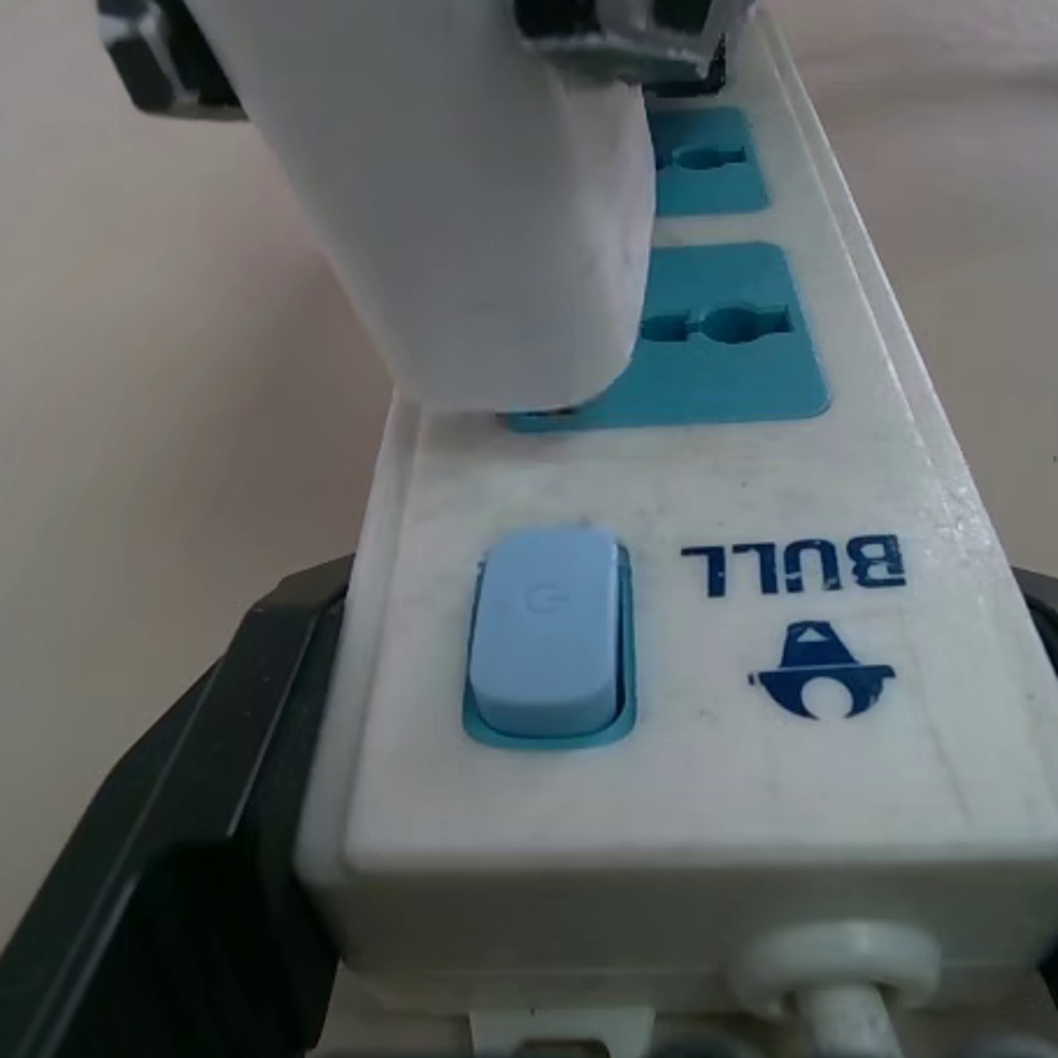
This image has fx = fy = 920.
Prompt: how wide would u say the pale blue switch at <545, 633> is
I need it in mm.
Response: 11 mm.

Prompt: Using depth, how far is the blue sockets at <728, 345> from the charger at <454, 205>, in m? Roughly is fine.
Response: 0.04 m.

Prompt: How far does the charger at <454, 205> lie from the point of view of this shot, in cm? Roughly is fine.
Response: 6 cm.

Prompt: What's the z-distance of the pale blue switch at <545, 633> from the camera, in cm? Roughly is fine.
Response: 7 cm.

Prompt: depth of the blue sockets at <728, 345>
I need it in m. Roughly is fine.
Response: 0.09 m.

